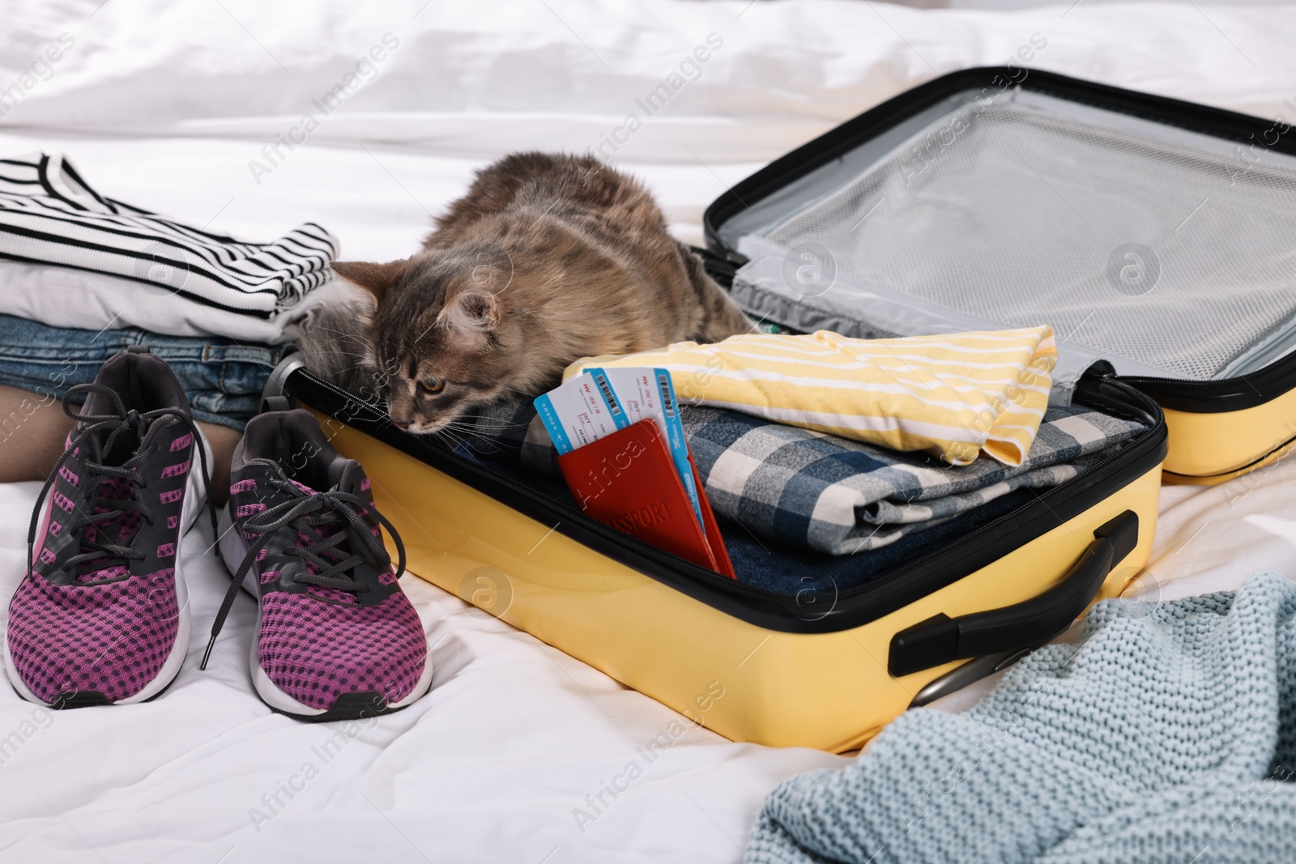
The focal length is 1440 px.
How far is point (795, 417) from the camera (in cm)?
86.8
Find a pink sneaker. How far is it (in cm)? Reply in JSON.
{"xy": [317, 576], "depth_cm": 83.6}
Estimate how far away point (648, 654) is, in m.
0.812
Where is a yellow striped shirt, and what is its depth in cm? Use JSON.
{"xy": [876, 385], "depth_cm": 85.6}
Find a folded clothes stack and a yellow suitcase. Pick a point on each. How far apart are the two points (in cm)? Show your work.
Folded clothes stack: at (827, 473), depth ≈ 80.7 cm
Yellow suitcase: at (753, 628), depth ≈ 75.2 cm
Difference in the image plane ≈ 9.2 cm
Depth difference = 80.7 − 75.2 = 5.5 cm
Straight-line distance = √(difference in the image plane² + depth difference²) = √(9.2² + 5.5²) = 10.7 cm
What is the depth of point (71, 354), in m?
0.945
